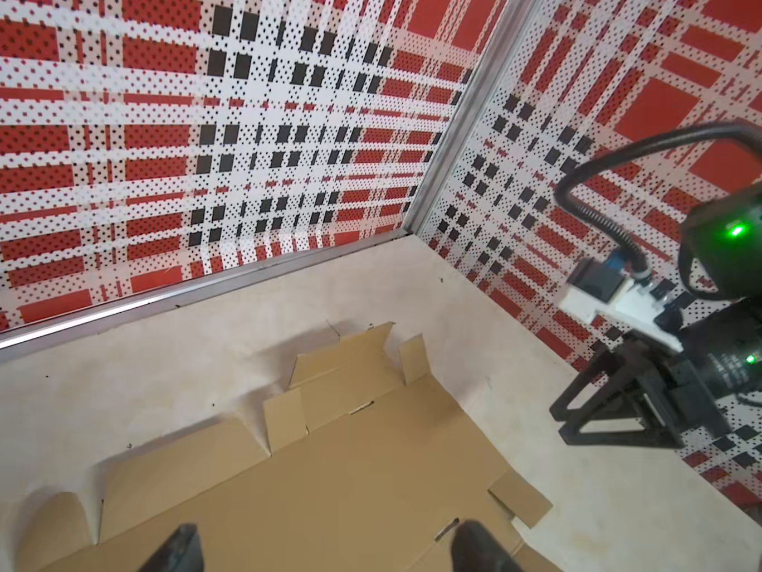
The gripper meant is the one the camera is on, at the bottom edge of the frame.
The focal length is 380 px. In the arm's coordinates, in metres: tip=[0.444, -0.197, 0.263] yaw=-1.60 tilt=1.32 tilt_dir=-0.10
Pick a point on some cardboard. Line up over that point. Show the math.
Cardboard: pixel (512, 491)
Going straight down, the gripper lands: below the picture
Gap right in the picture ≈ 0.298 m
Gap up in the picture ≈ 0.173 m
Picture right, in the arm's axes = (cos(yaw), sin(yaw)) = (cos(-1.60), sin(-1.60)) = (-0.029, -1.000)
Picture up, in the arm's axes = (-sin(yaw), cos(yaw)) = (1.000, -0.029)
Move = gap right × picture right + gap up × picture up = 0.298 × (-0.029, -1.000) + 0.173 × (1.000, -0.029) = (0.164, -0.303) m
Goal = tip + move = (0.444, -0.197) + (0.164, -0.303) = (0.608, -0.500) m
Distance to move = √(0.164² + (-0.303)²) = 0.345 m
Lined up before moving (within 0.02 m)? 0.345 ≥ 0.02, so no
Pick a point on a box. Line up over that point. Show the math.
Box: pixel (327, 519)
Going straight down, the gripper lands: below the picture
Gap right in the picture ≈ 0.070 m
Gap up in the picture ≈ 0.117 m
Picture right, in the arm's axes = (cos(yaw), sin(yaw)) = (cos(-1.60), sin(-1.60)) = (-0.029, -1.000)
Picture up, in the arm's axes = (-sin(yaw), cos(yaw)) = (1.000, -0.029)
Move = gap right × picture right + gap up × picture up = 0.070 × (-0.029, -1.000) + 0.117 × (1.000, -0.029) = (0.115, -0.073) m
Goal = tip + move = (0.444, -0.197) + (0.115, -0.073) = (0.559, -0.270) m
Distance to move = √(0.115² + (-0.073)²) = 0.136 m
Lined up before moving (within 0.02 m)? 0.136 ≥ 0.02, so no
